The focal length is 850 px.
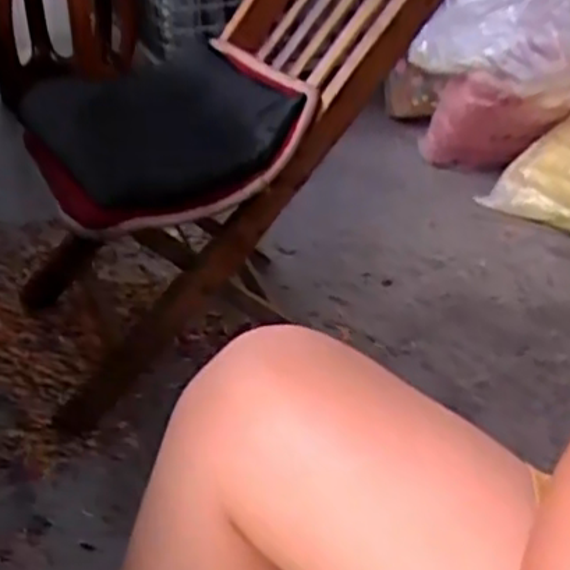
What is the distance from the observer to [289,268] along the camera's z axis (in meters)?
1.43

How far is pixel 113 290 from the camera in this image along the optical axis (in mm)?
1371

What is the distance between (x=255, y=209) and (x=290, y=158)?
3.15 inches

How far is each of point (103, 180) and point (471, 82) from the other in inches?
28.27

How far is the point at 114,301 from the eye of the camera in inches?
53.44

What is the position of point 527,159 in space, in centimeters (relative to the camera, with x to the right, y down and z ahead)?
(43.7, -22.7, 157.0)

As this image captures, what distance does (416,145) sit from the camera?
169.6 cm

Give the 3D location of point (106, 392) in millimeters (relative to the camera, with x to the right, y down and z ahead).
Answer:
(-252, 151, 1182)

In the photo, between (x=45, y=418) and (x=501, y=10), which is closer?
(x=45, y=418)

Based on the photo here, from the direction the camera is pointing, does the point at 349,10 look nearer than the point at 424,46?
Yes

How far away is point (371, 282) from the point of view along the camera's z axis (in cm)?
142.6

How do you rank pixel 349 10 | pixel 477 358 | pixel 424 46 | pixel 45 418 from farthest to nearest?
pixel 424 46, pixel 477 358, pixel 45 418, pixel 349 10

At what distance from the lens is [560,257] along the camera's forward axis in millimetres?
1508

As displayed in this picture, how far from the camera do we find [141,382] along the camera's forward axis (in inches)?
47.57

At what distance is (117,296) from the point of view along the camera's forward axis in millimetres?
1381

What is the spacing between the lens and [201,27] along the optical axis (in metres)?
1.64

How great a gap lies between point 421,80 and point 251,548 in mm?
1422

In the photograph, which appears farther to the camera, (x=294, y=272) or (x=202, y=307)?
(x=294, y=272)

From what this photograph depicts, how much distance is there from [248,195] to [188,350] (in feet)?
1.16

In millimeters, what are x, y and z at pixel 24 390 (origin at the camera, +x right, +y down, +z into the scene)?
(-382, 155, 1219)

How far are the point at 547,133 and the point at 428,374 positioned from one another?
0.54 m

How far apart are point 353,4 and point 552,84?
533 mm

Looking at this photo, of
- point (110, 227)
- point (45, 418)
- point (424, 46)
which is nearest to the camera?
point (110, 227)
